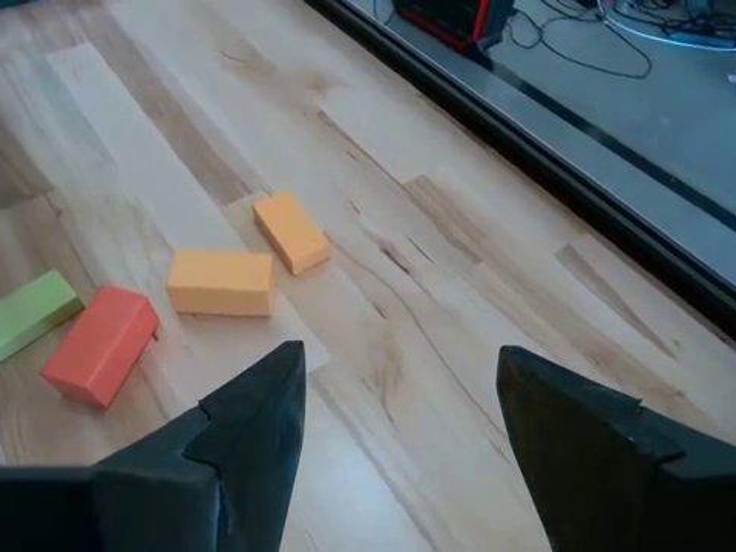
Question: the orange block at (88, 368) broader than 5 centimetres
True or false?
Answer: False.

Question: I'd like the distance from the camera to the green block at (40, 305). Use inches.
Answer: The depth is 11.7 inches.

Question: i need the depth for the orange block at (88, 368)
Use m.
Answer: 0.260 metres, roughly.

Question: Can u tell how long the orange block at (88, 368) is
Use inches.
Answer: Around 2.5 inches long.

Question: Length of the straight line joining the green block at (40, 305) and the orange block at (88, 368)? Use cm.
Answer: That's roughly 6.9 centimetres.

